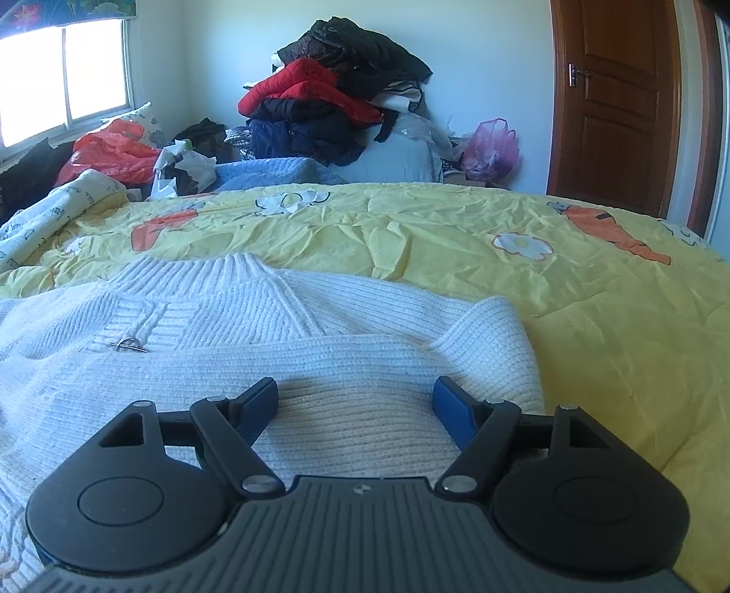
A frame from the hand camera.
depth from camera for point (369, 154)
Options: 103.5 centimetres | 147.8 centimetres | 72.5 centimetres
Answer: 147.8 centimetres
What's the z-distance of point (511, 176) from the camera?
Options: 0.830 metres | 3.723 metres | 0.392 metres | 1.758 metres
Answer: 1.758 metres
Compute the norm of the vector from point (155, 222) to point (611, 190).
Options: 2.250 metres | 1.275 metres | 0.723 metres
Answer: 2.250 metres
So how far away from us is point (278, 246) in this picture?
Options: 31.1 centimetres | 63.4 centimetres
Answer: 31.1 centimetres
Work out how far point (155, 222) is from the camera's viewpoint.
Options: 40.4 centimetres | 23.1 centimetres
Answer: 40.4 centimetres
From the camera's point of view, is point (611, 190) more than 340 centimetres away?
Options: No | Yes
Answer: No
